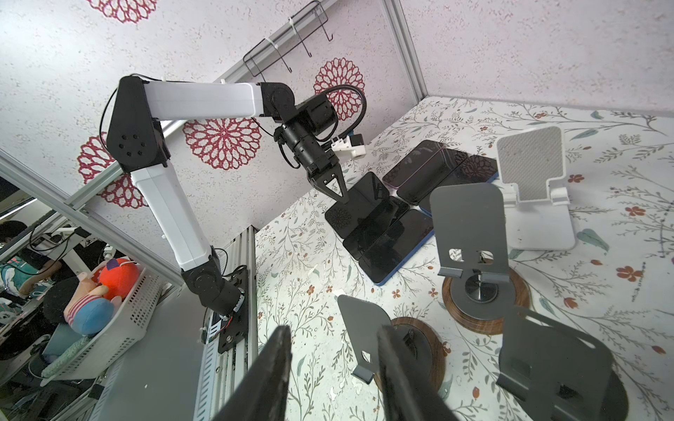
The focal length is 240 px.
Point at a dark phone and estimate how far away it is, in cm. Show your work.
Pixel: (443, 162)
Edges: (404, 200), (457, 150)
Size in the image = sqrt((457 - 404)**2 + (200 - 150)**2) = 73 px
Actual size ~ 15.0 cm
Depth = focal length * actual size / size in the image = 240 * 15.0 / 73 = 49.3 cm
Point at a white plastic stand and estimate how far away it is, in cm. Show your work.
Pixel: (530, 152)
Edges: (528, 129), (541, 249)
Size in the image = sqrt((541 - 528)**2 + (249 - 129)**2) = 121 px
Actual size ~ 13.9 cm
Depth = focal length * actual size / size in the image = 240 * 13.9 / 121 = 27.6 cm
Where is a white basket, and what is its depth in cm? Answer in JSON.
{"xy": [125, 329], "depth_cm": 66.3}
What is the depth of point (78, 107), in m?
0.57
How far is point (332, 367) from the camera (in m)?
0.34
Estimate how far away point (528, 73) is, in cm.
48.5
